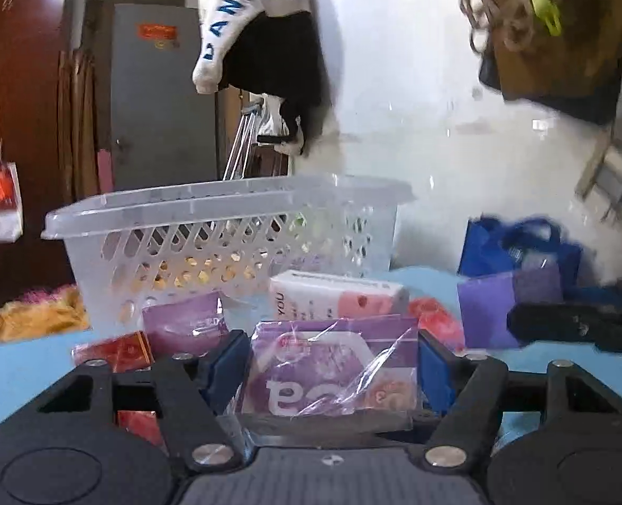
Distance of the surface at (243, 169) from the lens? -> 188.5 cm
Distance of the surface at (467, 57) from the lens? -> 80.1 cm
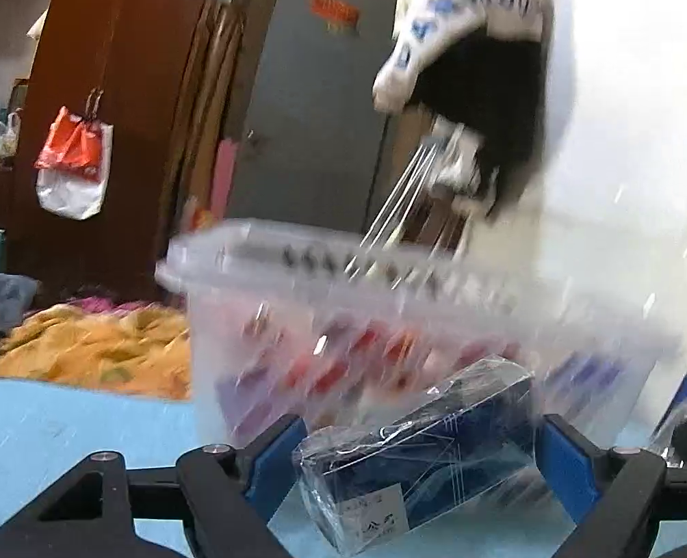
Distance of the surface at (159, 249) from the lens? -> 230.0 cm
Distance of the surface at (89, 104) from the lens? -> 201.8 cm
